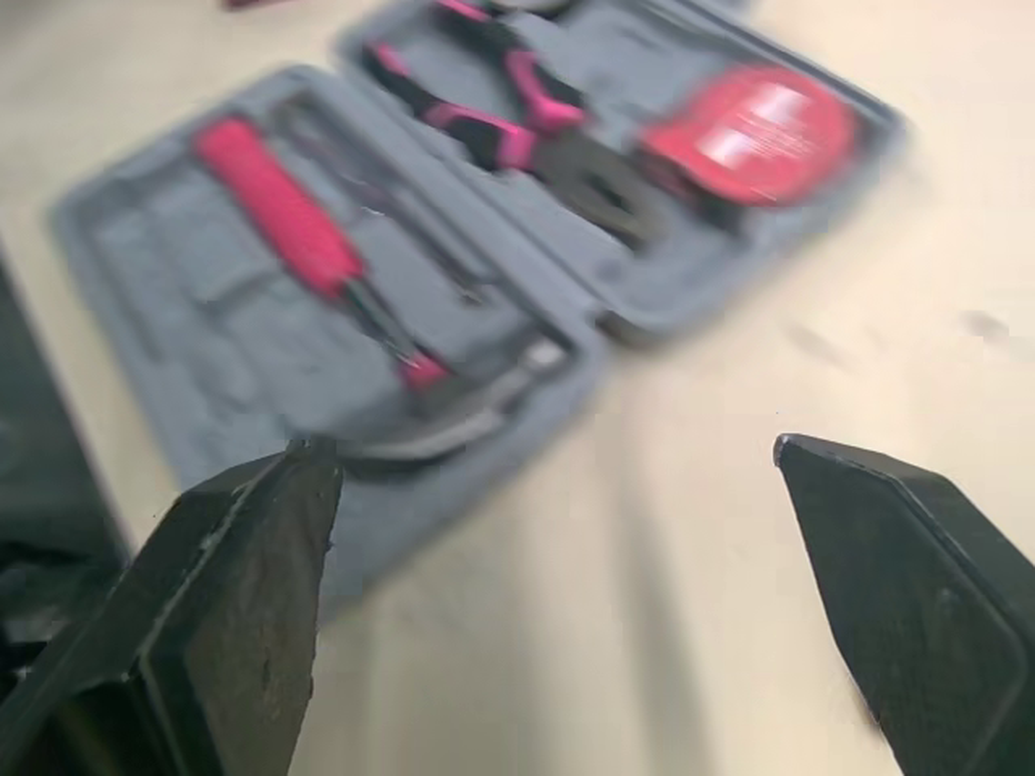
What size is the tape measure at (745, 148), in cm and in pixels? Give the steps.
Real span ≈ 6.2 cm
Edge pixels: (683, 195), (827, 88)
Apparent span = √((827 - 683)² + (195 - 88)²) = 179 px
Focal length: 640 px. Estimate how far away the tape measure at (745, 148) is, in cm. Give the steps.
Distance = focal length × real span / apparent span = 640 × 6.2 / 179 = 22.2 cm
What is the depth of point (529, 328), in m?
0.204
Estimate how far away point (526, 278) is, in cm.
20.4
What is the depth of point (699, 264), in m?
0.211
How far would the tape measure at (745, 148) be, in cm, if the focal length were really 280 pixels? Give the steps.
Distance = focal length × real span / apparent span = 280 × 6.2 / 179 = 9.7 cm
